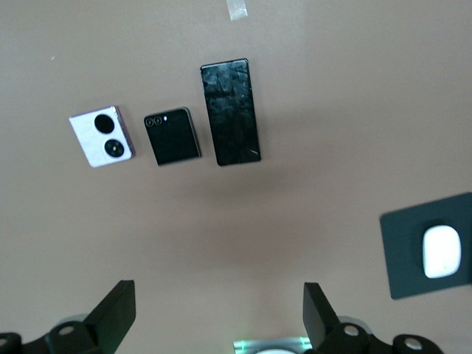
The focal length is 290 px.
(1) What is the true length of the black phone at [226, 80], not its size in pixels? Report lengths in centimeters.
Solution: It's 15.4 centimeters long.
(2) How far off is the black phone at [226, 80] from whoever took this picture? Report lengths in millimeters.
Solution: Roughly 420 millimeters from the viewpoint.
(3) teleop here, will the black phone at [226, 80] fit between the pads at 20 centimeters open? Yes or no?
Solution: Yes.
